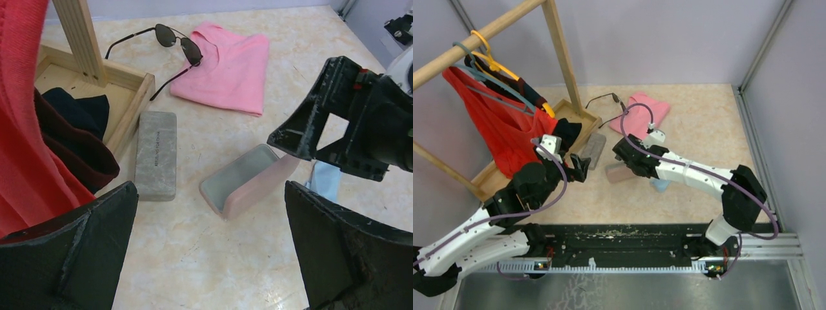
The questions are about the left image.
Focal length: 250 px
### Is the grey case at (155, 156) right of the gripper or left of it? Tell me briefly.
Looks like left.

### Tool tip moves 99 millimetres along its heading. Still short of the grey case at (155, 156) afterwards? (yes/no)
Yes.

